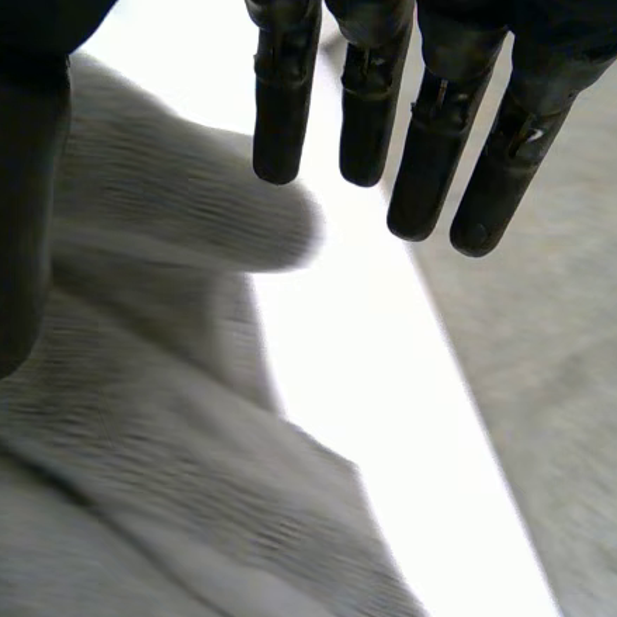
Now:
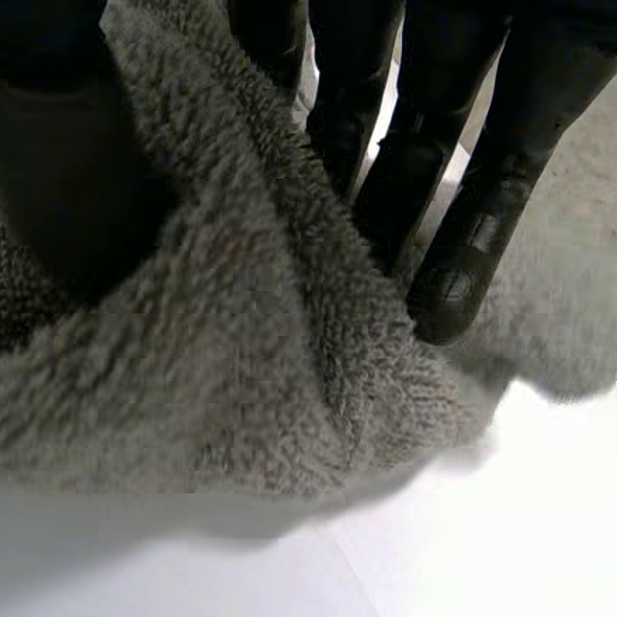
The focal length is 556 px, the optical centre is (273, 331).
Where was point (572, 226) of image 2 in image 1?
[562, 525]
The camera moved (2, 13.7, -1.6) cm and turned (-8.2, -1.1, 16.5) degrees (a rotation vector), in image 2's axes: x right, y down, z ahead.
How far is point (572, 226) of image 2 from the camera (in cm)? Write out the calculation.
Match in image 1: (562, 525)
Lens distortion: small
Corrected for the turn = (562, 525) rotated by (8.2, 1.1, -16.5) degrees = (599, 354)
Shift in y = 354 - 226 = 128 px
Pixels from centre = 354 - 331 = 23 px
Depth = (focal length * move down - pixels from centre * move ahead) / shift = (556 * 13.7 - 23 * (-1.6)) / 128 = (7617.2 - (-36.8)) / 128 = 7654 / 128 = 59.8 cm
